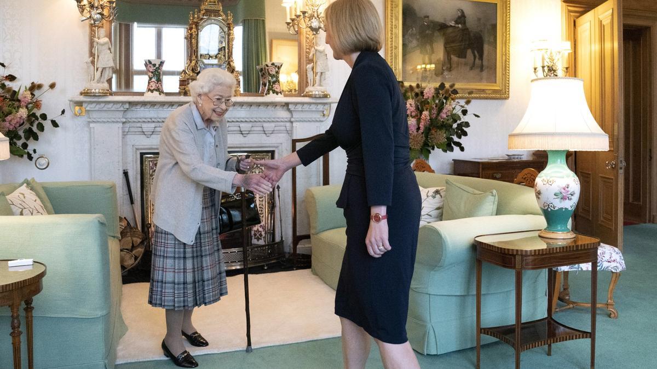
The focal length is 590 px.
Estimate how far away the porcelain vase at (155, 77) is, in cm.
503.9
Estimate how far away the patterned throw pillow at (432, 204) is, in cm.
381.8
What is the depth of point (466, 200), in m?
3.451
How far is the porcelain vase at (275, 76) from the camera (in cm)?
535.5
